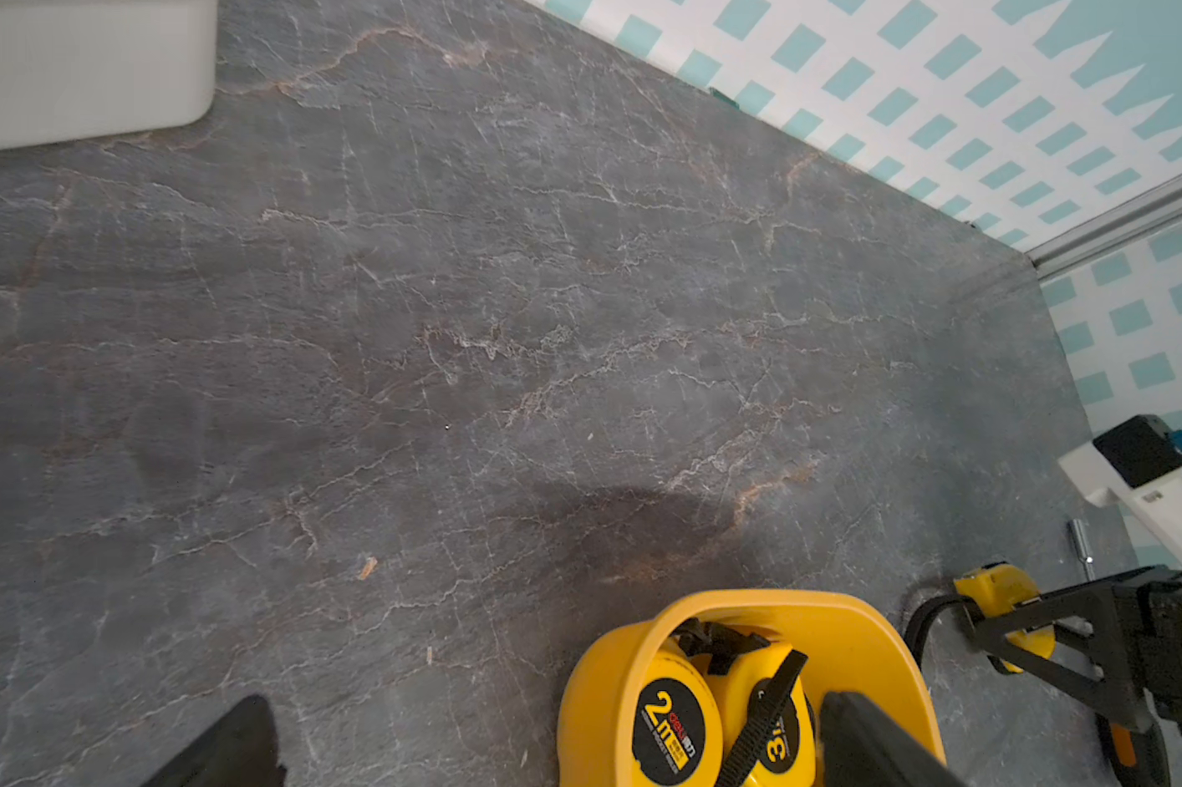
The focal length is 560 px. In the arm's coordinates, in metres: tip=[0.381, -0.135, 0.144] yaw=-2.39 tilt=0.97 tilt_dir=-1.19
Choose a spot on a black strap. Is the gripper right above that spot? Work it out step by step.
Black strap: at (738, 765)
Going straight down, the gripper lands at: (378, 703)
Gap right in the image ≈ 0.138 m
Gap up in the image ≈ -0.024 m
Image right, in the arm's axes = (cos(yaw), sin(yaw)) = (cos(-2.39), sin(-2.39)) = (-0.731, -0.683)
Image up, in the arm's axes = (-sin(yaw), cos(yaw)) = (0.683, -0.731)
Move = gap right × image right + gap up × image up = 0.138 × (-0.731, -0.683) + (-0.024) × (0.683, -0.731) = (-0.117, -0.077) m
Target = tip + move = (0.381, -0.135) + (-0.117, -0.077) = (0.264, -0.212) m
Distance to move = √((-0.117)² + (-0.077)²) = 0.140 m
Lined up (within 0.02 m)? 0.140 ≥ 0.02, so no
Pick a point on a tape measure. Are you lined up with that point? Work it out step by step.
Tape measure: at (677, 737)
Going straight down, the gripper lands at: (378, 703)
Gap right in the image ≈ 0.109 m
Gap up in the image ≈ -0.013 m
Image right, in the arm's axes = (cos(yaw), sin(yaw)) = (cos(-2.39), sin(-2.39)) = (-0.731, -0.683)
Image up, in the arm's axes = (-sin(yaw), cos(yaw)) = (0.683, -0.731)
Move = gap right × image right + gap up × image up = 0.109 × (-0.731, -0.683) + (-0.013) × (0.683, -0.731) = (-0.089, -0.065) m
Target = tip + move = (0.381, -0.135) + (-0.089, -0.065) = (0.292, -0.200) m
Distance to move = √((-0.089)² + (-0.065)²) = 0.110 m
Lined up (within 0.02 m)? 0.110 ≥ 0.02, so no
